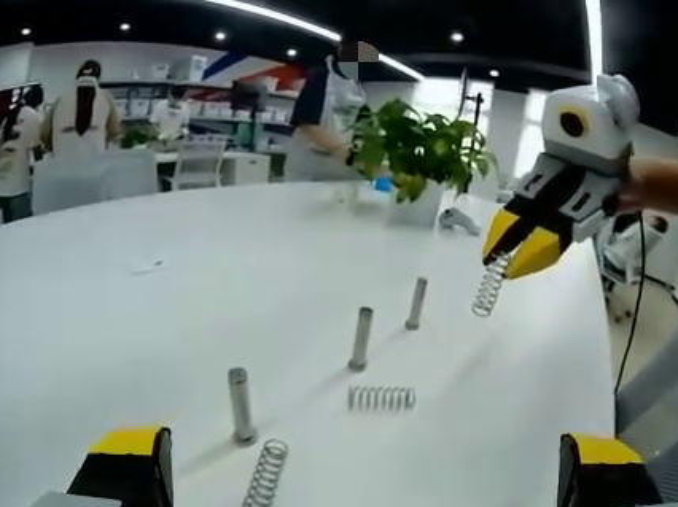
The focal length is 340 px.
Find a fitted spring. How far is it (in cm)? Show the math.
Location: (487, 291)
Edge pixels: (480, 315), (501, 253)
Apparent size = √((501 − 480)² + (315 − 253)²) = 65 px
Physical size ≈ 4.9 cm
Depth = focal length × physical size ÷ apparent size = 340 × 4.9 ÷ 65 = 25.6 cm
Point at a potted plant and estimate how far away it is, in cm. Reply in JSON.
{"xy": [432, 151], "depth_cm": 79.2}
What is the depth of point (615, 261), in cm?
236.0
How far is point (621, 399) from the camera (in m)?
0.29
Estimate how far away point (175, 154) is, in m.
2.42
